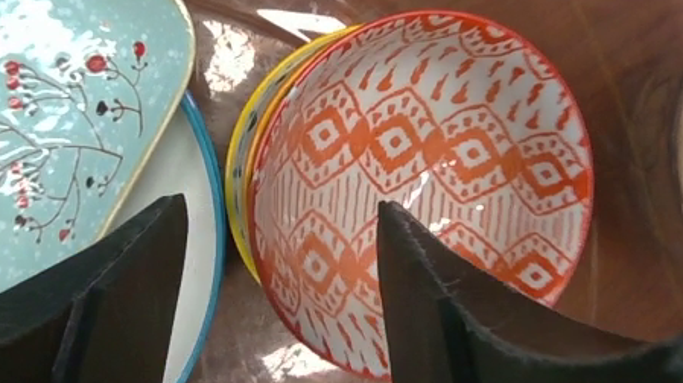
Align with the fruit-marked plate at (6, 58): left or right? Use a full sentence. Relative to the end effector, the fruit-marked plate at (6, 58) falls on the left.
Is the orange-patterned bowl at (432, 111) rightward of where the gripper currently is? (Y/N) Y
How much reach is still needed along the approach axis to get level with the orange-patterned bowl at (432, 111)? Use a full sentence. The approach-axis offset between the TCP and the orange-patterned bowl at (432, 111) is 6.9 cm.
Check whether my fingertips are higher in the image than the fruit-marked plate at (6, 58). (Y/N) N.
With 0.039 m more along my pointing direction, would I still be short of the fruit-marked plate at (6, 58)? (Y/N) Y
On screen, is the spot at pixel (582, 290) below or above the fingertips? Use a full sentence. The spot at pixel (582, 290) appears below the fingertips in the image.
